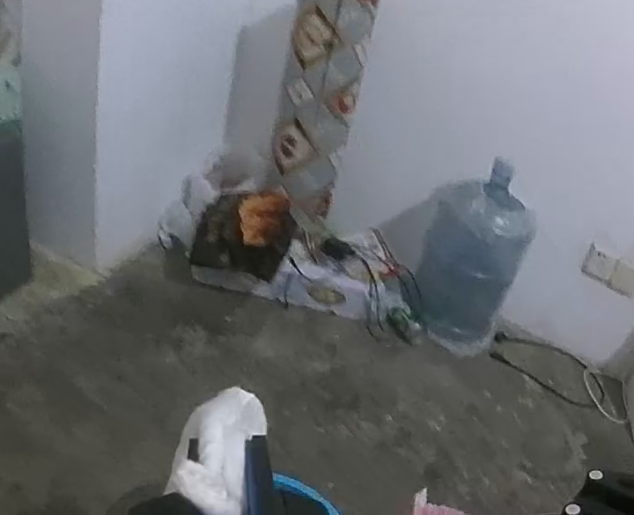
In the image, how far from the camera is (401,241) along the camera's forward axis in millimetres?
1530

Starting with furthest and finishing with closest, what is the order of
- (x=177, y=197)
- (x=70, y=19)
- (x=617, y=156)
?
(x=177, y=197) > (x=617, y=156) > (x=70, y=19)

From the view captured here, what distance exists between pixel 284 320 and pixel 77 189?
590mm

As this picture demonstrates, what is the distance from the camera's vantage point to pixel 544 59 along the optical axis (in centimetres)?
119.8

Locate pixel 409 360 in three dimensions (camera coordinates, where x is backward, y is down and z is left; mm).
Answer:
(-1293, 244, -230)

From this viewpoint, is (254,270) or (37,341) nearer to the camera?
(37,341)

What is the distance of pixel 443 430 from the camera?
1.119 metres

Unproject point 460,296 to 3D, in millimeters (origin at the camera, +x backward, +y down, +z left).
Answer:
(-1333, 89, -362)

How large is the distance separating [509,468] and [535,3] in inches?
42.23

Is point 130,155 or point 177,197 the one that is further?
point 177,197

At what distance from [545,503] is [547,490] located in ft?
0.124

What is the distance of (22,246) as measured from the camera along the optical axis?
1.126 m

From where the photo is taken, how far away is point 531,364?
55.61 inches

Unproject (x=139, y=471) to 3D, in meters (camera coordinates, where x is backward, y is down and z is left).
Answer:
(-0.845, 0.368, 0.300)

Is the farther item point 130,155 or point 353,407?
point 130,155

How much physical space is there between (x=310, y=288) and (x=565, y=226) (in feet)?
2.340

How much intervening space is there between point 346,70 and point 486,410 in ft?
2.834

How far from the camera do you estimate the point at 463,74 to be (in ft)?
4.197

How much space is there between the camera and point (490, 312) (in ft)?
4.452

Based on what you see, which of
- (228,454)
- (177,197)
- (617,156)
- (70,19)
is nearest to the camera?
(228,454)

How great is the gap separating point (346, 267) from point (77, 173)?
2.298 ft

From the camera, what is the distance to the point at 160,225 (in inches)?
58.52

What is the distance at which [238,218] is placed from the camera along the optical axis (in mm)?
1256
